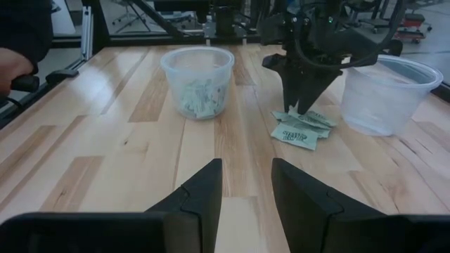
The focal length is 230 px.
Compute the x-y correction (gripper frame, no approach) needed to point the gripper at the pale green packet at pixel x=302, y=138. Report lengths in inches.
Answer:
3.7 in right; 2.7 in down
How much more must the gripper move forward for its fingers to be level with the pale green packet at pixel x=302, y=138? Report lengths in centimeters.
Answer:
Approximately 19.2 cm
